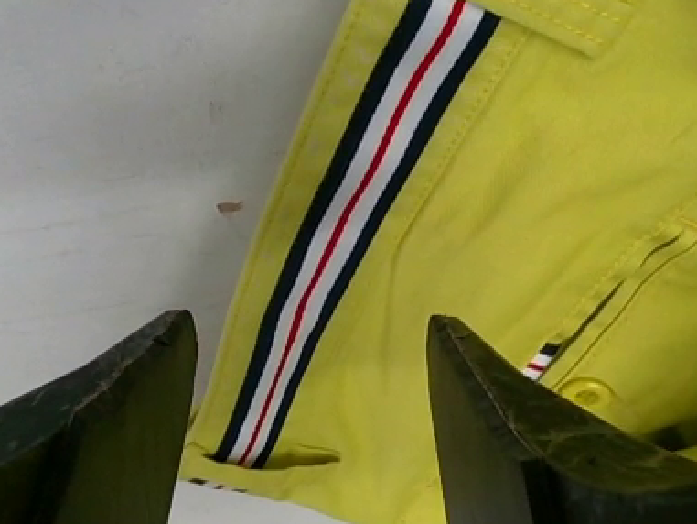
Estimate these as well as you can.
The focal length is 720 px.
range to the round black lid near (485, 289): Not visible
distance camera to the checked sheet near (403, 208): No checked sheet visible
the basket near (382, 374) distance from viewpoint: No basket visible
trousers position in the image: (641, 134)
